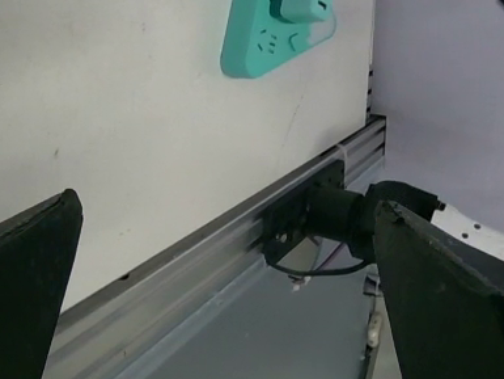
How far should I advance the hand so its fingertips are level with the teal power strip? Reply in plain English.
Answer:
Looking down the gripper's axis, the fingertips are behind the teal power strip by 26.7 cm.
How far do the fingertips need to slide left or right to match up with the teal power strip? Reply in plain English.
Answer:
The horizontal offset in the image from the tool tip to the teal power strip is 1.6 cm right.
